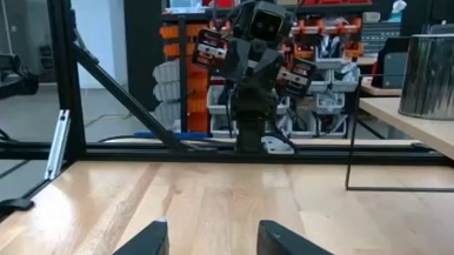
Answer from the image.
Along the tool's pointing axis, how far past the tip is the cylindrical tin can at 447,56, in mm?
Estimated 315mm.
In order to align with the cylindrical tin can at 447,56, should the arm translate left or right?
For the cylindrical tin can at 447,56, it's right.
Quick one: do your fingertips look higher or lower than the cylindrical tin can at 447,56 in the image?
The fingertips are lower in the image.
